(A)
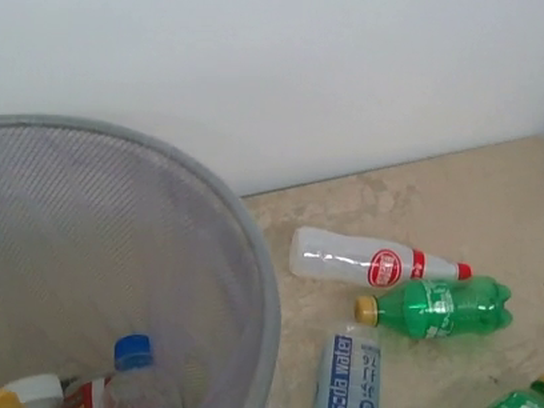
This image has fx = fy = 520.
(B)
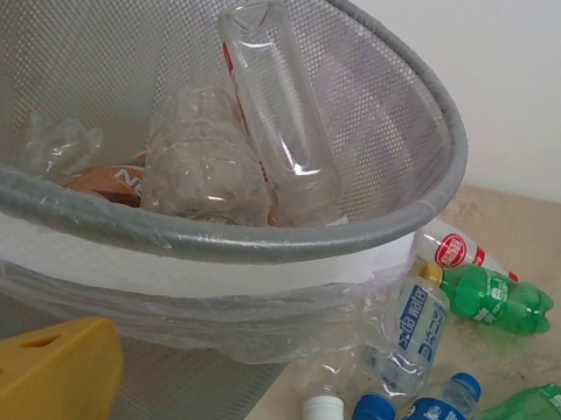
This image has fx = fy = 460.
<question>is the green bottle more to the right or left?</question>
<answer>right</answer>
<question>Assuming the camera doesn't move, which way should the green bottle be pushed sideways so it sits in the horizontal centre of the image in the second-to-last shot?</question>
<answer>left</answer>
